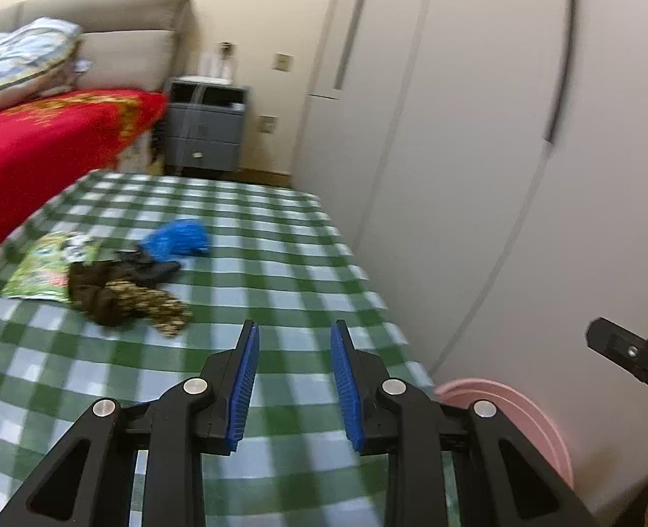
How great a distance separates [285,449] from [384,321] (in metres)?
0.19

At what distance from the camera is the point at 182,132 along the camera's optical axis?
3.402ft

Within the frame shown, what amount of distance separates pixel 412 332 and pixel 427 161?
35.4 cm

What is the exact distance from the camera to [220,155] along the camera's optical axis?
114.6 centimetres

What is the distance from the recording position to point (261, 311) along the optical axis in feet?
0.99

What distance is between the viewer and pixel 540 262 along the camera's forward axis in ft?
1.15

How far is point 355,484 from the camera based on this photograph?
17.1 cm

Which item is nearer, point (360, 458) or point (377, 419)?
point (377, 419)

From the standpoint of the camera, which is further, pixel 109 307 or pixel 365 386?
pixel 109 307

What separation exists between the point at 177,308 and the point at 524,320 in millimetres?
438

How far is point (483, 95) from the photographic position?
43.2 centimetres

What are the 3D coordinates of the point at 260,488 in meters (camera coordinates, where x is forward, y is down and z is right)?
(0.153, 0.143, -0.036)

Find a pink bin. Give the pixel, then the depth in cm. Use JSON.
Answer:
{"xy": [516, 411], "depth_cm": 32.3}

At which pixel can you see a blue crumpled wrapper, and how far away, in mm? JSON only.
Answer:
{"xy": [177, 237], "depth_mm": 327}

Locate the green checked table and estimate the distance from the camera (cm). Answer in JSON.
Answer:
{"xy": [271, 256], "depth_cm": 39.7}

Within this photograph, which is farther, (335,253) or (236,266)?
(335,253)

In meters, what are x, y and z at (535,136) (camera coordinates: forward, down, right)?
(0.346, -0.181, 0.318)

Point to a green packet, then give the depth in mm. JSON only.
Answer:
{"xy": [42, 271], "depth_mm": 224}

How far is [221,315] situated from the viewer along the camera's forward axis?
0.916 ft

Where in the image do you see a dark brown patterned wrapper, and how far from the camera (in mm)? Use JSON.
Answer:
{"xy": [122, 298], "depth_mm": 220}

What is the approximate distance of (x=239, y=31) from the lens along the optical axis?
1.14 meters

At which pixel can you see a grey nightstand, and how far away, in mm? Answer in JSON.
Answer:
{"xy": [204, 131], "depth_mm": 1072}

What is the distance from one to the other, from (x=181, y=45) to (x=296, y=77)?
0.61 metres
